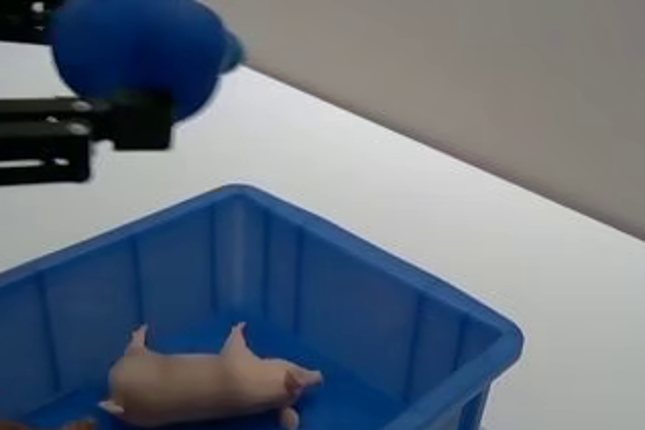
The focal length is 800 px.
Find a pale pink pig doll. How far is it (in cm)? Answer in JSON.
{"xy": [157, 390], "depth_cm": 34.8}
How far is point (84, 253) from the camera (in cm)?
34.5
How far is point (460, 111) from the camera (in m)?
0.639
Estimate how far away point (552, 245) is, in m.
0.546
